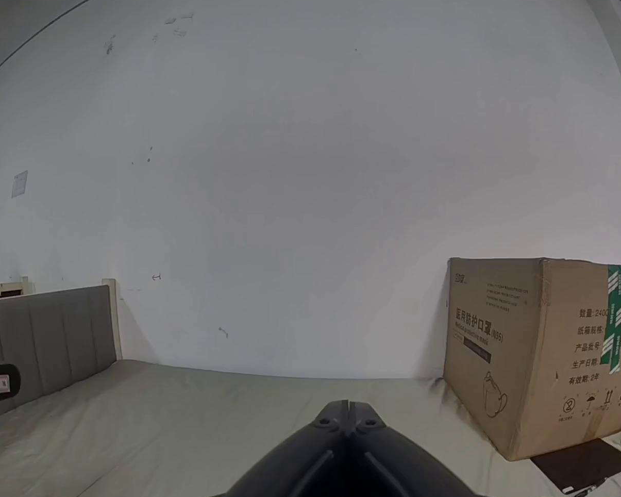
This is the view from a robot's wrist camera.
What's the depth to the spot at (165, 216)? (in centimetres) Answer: 124.1 centimetres.
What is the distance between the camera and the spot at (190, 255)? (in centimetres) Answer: 121.6 centimetres.
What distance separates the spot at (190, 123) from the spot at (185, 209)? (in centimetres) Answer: 41.1 centimetres.
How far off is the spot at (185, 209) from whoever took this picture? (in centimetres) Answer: 122.8 centimetres.
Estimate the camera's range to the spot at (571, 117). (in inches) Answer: 39.7 inches.
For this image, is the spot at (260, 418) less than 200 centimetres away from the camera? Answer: Yes.
